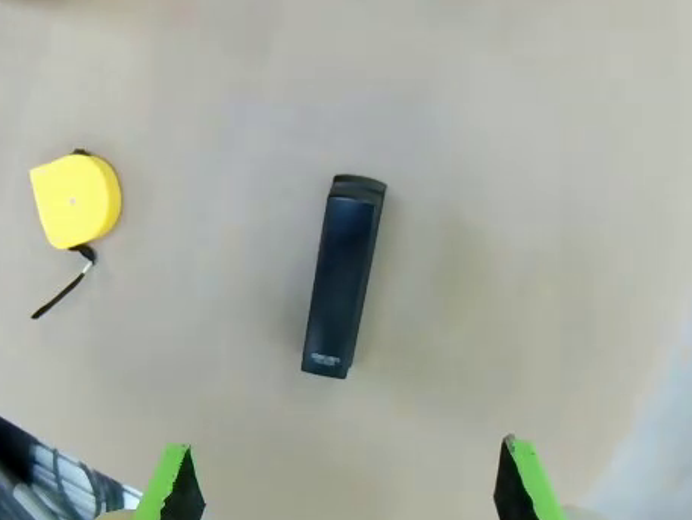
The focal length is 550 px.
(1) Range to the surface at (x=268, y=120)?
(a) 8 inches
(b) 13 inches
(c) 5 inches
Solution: (b)
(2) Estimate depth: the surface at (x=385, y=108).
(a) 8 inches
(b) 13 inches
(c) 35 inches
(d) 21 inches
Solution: (b)
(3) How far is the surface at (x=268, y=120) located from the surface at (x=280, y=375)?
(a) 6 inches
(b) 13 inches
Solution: (a)
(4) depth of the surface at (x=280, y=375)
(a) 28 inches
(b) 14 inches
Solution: (b)
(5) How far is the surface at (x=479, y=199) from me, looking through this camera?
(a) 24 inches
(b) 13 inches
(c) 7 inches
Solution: (b)
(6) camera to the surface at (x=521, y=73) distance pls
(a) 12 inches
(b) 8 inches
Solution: (a)
